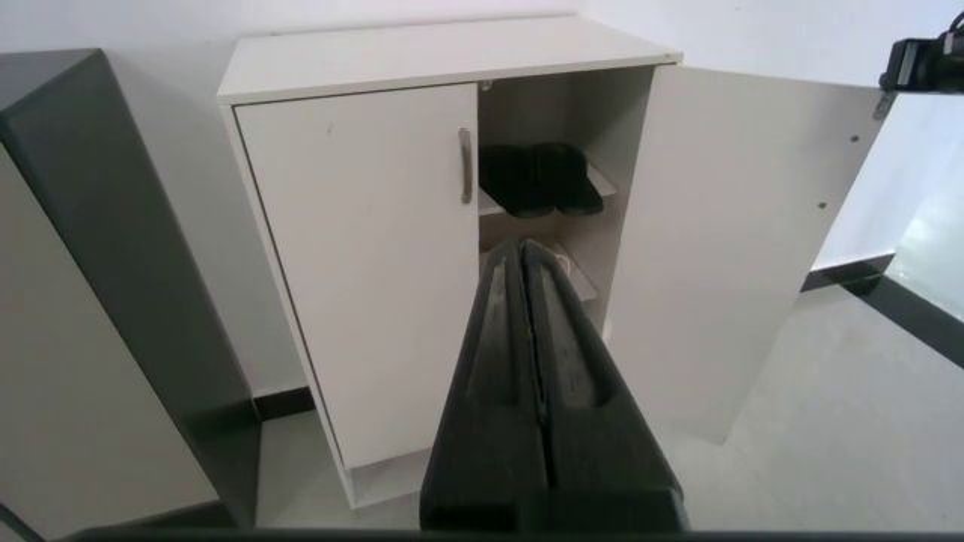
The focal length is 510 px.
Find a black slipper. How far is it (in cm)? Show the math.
Position in the image: (506, 181)
Opposite edges: (487, 192), (533, 172)
Apparent size = √((533 − 487)² + (192 − 172)²) = 50 px
Physical size ≈ 7.3 cm
Depth = focal length × physical size / apparent size = 510 × 7.3 / 50 = 74.5 cm
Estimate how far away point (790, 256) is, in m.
0.619
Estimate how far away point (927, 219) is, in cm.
133.8
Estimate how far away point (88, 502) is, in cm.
71.9
